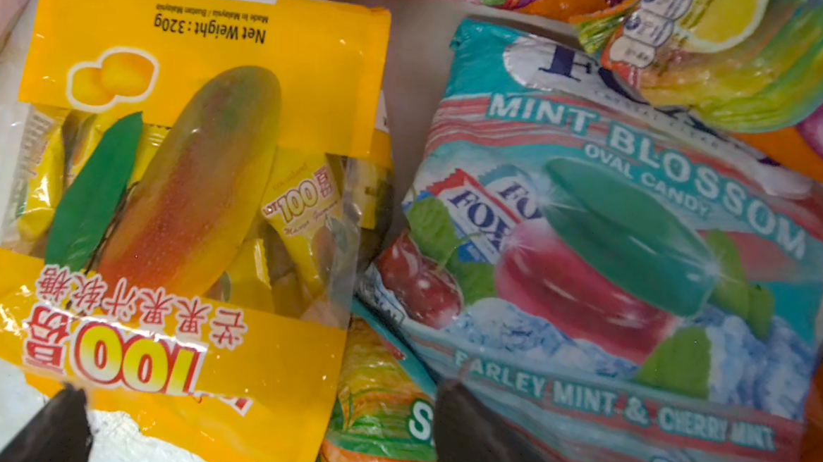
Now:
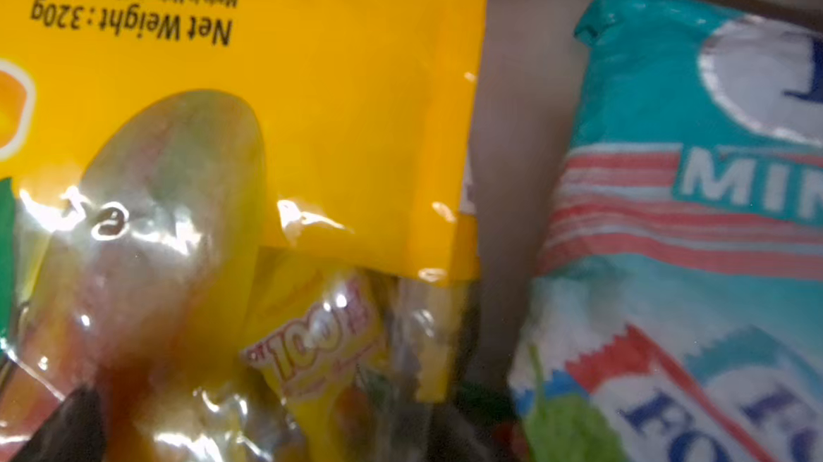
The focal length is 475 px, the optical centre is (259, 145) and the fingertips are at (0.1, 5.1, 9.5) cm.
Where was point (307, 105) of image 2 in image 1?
[303, 74]
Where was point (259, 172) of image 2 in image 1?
[278, 108]
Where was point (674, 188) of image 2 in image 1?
[486, 113]
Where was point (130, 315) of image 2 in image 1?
[200, 187]
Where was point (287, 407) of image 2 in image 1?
[286, 242]
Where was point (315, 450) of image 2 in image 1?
[301, 268]
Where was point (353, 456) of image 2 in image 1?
[323, 269]
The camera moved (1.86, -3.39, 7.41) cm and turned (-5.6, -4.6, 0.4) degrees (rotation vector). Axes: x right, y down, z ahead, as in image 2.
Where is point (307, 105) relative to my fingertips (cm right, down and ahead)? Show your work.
In image 1: (303, 74)
Lens distortion: small, but non-square pixels can throw off triangulation
Estimated depth ~ 8.2 cm
Right of the camera = (x - centre x) * depth / focal length = (307 - 259) * 8.2 / 475 = 0.8 cm
Down from the camera = (y - centre y) * depth / focal length = (105 - 145) * 8.2 / 475 = -0.7 cm
From the fingertips = (right, down, depth) - fingertips = (0.8, -0.7, 8.2) - (0.1, 5.1, 9.5) = (0.7, -5.8, -1.3) cm
Between the fingers? no
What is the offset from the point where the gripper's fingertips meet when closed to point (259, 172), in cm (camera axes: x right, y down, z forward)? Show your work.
In image 1: (278, 108)
Lens distortion: small
Corrected for the turn = (278, 108) rotated by (5.6, 4.6, -0.4) degrees = (316, 60)
Parallax in y = 60 - 172 = -112 px
Pixels from centre = 60 - 145 = -85 px
Depth = (focal length * move down - pixels from centre * move ahead) / parallax = (475 * (-3.39) - (-85) * 7.41) / (-112) = (-1610.25 - (-629.85)) / (-112) = -980.4 / (-112) = 8.8 cm
Right of the camera = (x - centre x) * depth / focal length = (259 - 259) * 8.8 / 475 = 0.0 cm
Down from the camera = (y - centre y) * depth / focal length = (172 - 145) * 8.8 / 475 = 0.5 cm
From the fingertips = (right, down, depth) - fingertips = (0.0, 0.5, 8.8) - (0.1, 5.1, 9.5) = (-0.1, -4.6, -0.7) cm
Between the fingers? no
